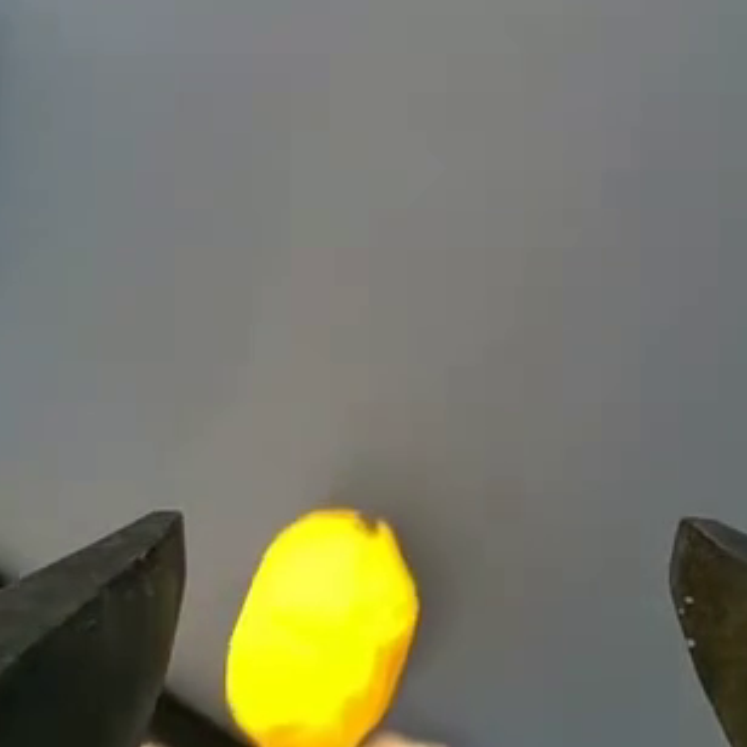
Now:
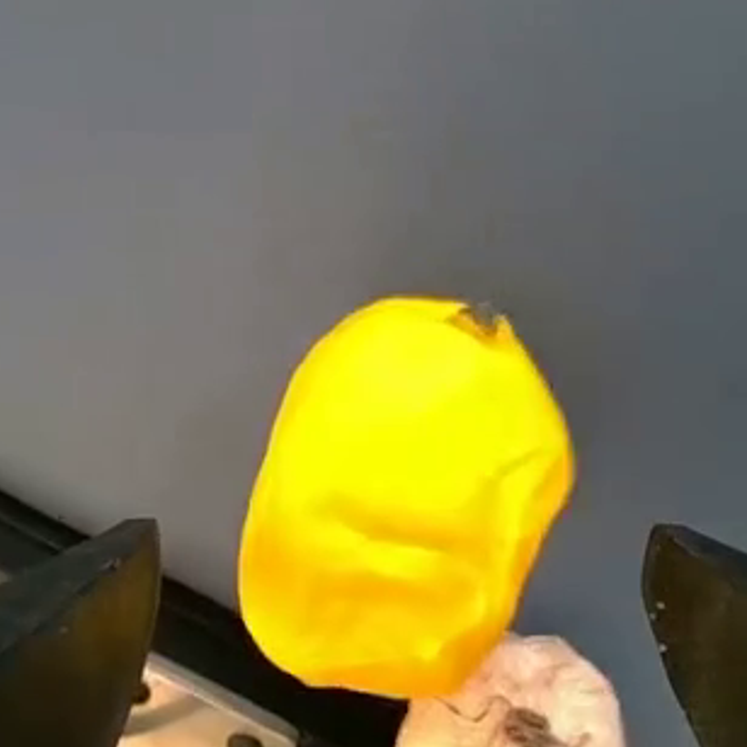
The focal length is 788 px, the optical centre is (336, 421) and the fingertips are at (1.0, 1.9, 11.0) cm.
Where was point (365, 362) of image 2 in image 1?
[300, 544]
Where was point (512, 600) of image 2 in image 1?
[387, 694]
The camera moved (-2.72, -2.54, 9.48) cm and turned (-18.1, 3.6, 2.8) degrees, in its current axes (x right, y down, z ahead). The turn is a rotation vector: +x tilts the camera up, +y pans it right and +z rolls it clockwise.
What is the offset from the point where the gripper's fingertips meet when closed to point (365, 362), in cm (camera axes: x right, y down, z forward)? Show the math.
In image 1: (300, 544)
Lens distortion: small
Corrected for the turn = (300, 544) rotated by (18.1, -3.6, -2.8) degrees = (250, 296)
Disparity in x = 250 - 365 = -115 px
Pixels from centre = 250 - 336 = -86 px
Depth = (focal length * move right - pixels from centre * move ahead) / disparity = (788 * (-2.72) - (-86) * 9.48) / (-115) = (-2143.36 - (-815.28)) / (-115) = -1328.08 / (-115) = 11.5 cm
Right of the camera = (x - centre x) * depth / focal length = (365 - 336) * 11.5 / 788 = 0.4 cm
Down from the camera = (y - centre y) * depth / focal length = (362 - 421) * 11.5 / 788 = -0.9 cm
From the fingertips = (right, down, depth) - fingertips = (0.4, -0.9, 11.5) - (1.0, 1.9, 11.0) = (-0.6, -2.8, 0.5) cm
Is that point where the fingertips would close? no
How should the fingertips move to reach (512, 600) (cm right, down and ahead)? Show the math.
In image 1: (387, 694)
Lens distortion: small
Corrected for the turn = (387, 694) rotated by (18.1, -3.6, -2.8) degrees = (342, 433)
Disparity in x = 342 - 512 = -170 px
Pixels from centre = 342 - 336 = 6 px
Depth = (focal length * move right - pixels from centre * move ahead) / disparity = (788 * (-2.72) - 6 * 9.48) / (-170) = (-2143.36 - 56.88) / (-170) = -2200.24 / (-170) = 12.9 cm
Right of the camera = (x - centre x) * depth / focal length = (512 - 336) * 12.9 / 788 = 2.9 cm
Down from the camera = (y - centre y) * depth / focal length = (600 - 421) * 12.9 / 788 = 2.9 cm
From the fingertips = (right, down, depth) - fingertips = (2.9, 2.9, 12.9) - (1.0, 1.9, 11.0) = (1.9, 1.0, 1.9) cm
Is that point where the fingertips would close? maybe
